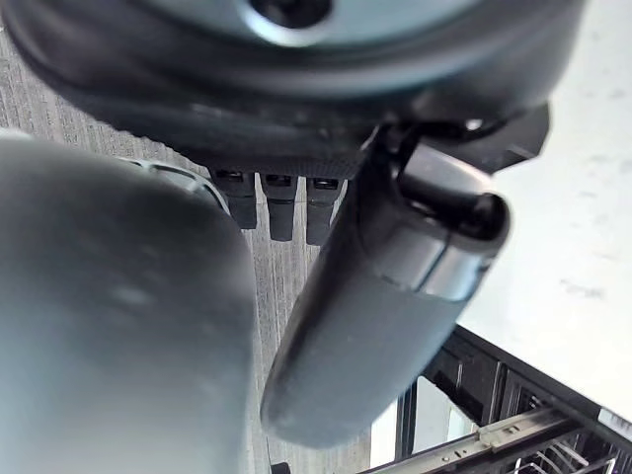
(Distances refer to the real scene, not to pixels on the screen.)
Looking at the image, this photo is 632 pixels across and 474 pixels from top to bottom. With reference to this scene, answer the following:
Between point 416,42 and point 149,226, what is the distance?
8.5 centimetres

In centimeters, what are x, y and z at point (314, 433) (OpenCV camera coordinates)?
(-0.4, 5.1, 8.3)

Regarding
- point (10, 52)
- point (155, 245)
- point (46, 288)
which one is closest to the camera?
point (46, 288)

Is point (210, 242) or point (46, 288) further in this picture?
point (210, 242)

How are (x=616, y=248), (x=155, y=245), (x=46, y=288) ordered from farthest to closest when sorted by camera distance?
(x=616, y=248) → (x=155, y=245) → (x=46, y=288)

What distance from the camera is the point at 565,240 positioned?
0.317 m

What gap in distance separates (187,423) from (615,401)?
1.318 ft

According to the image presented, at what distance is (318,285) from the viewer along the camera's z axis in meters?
0.066

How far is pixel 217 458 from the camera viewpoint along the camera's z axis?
7.2 cm

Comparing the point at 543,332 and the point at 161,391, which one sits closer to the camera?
the point at 161,391

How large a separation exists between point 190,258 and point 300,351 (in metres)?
0.047

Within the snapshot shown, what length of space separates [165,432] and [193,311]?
29mm

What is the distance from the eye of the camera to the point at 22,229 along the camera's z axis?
0.226 feet

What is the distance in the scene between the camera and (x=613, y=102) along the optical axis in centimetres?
25.9

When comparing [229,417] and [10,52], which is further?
[10,52]

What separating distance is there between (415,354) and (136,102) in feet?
0.228

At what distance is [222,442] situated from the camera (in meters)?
0.074

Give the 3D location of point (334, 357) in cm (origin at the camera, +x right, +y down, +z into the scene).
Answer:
(0.1, 2.5, 6.7)

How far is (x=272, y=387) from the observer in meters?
0.087

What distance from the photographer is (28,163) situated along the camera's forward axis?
3.05 inches

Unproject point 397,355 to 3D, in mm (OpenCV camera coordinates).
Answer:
(14, 23, 63)

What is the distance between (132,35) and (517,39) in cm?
5.3

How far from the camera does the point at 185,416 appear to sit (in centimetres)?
6.9
